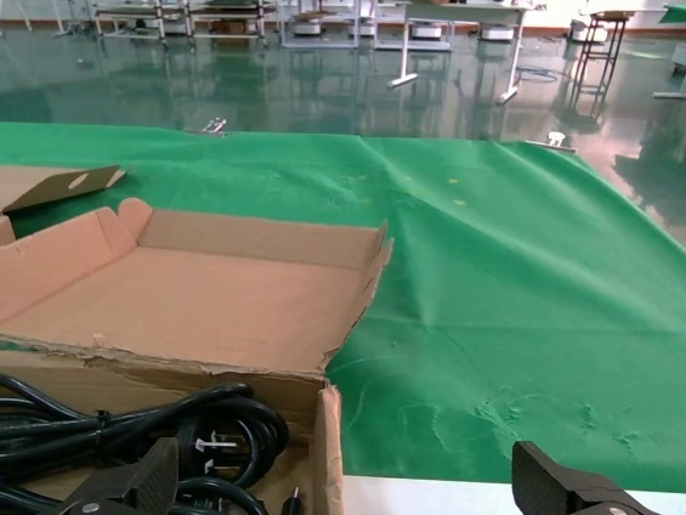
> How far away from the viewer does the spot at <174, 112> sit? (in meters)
About 3.249 m.
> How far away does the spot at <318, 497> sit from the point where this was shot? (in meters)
About 0.225 m.
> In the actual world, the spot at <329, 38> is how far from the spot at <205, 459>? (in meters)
About 5.166 m.
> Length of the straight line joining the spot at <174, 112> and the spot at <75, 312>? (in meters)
About 3.258 m.
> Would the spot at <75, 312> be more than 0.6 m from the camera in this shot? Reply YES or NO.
NO.
